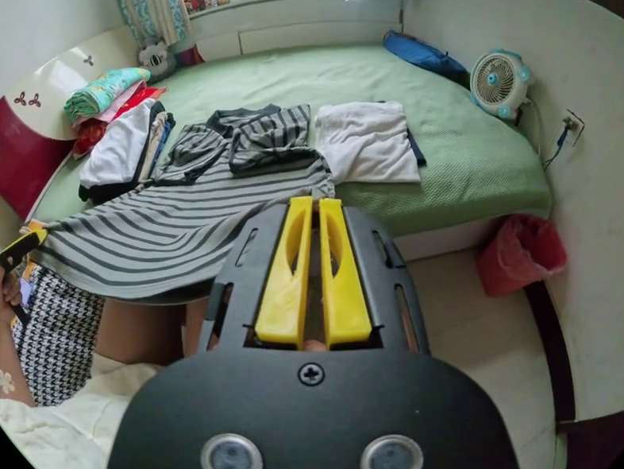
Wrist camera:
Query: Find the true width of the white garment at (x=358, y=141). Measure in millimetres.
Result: Around 259 millimetres, I'd say.
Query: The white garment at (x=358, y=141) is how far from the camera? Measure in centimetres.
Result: Depth: 55.0 centimetres.
